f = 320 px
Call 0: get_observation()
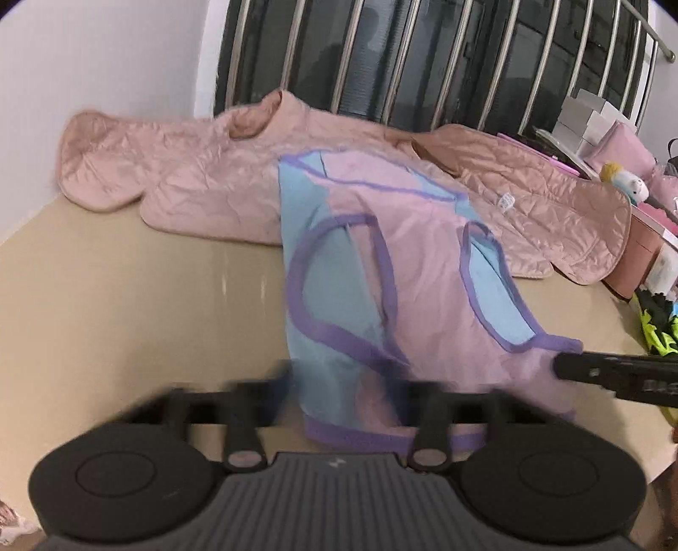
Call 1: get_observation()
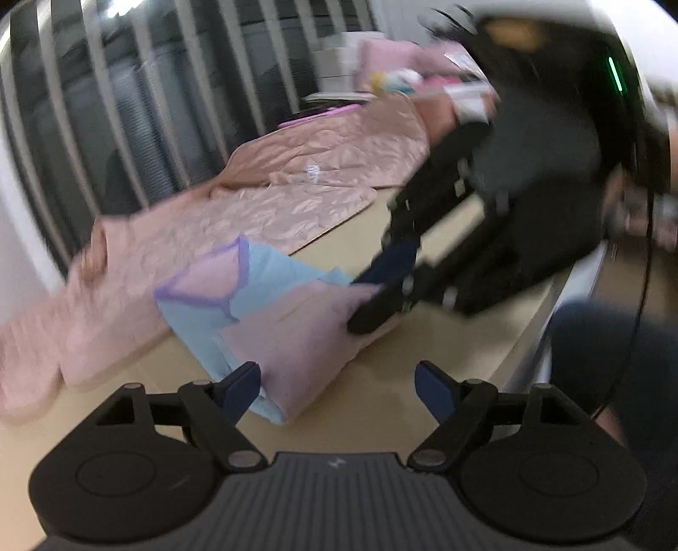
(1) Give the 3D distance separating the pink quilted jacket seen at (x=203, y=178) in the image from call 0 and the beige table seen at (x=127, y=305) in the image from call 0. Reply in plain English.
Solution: They're about 209 millimeters apart.
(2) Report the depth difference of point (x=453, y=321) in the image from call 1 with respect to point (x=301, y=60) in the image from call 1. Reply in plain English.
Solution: Depth difference is -558 millimeters.
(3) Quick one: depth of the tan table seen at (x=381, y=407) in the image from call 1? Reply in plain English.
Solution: 192 millimeters.
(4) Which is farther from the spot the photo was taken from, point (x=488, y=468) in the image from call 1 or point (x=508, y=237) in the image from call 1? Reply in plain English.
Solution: It's point (x=508, y=237) in the image from call 1.
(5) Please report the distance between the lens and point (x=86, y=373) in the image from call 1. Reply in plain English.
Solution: Point (x=86, y=373) in the image from call 1 sits about 255 millimeters away.
